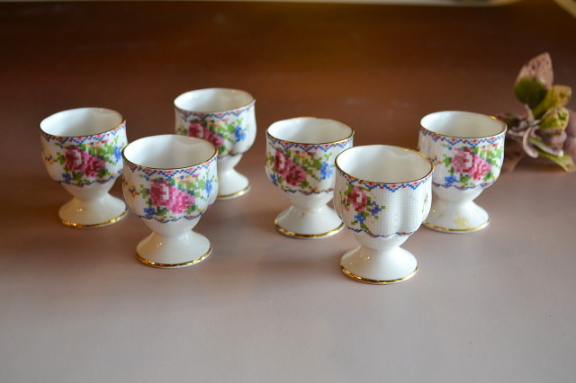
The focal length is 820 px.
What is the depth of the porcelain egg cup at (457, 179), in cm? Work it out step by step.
Opposite edges: (461, 111), (461, 232)
Real size ≈ 7.5 cm
Size in pixels = 232 - 111 = 121 px
Distance from the camera = focal length · real size / size in pixels = 820 · 7.5 / 121 = 50.8 cm
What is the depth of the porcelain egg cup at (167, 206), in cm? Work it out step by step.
Opposite edges: (169, 134), (169, 267)
Real size ≈ 7.6 cm
Size in pixels = 267 - 134 = 133 px
Distance from the camera = focal length · real size / size in pixels = 820 · 7.6 / 133 = 46.9 cm
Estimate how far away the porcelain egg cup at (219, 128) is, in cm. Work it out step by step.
Opposite edges: (219, 87), (219, 199)
Real size ≈ 7.5 cm
Size in pixels = 199 - 87 = 112 px
Distance from the camera = focal length · real size / size in pixels = 820 · 7.5 / 112 = 54.9 cm
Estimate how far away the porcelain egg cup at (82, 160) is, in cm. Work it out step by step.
Opposite edges: (82, 107), (82, 227)
Real size ≈ 7.5 cm
Size in pixels = 227 - 107 = 120 px
Distance from the camera = focal length · real size / size in pixels = 820 · 7.5 / 120 = 51.2 cm
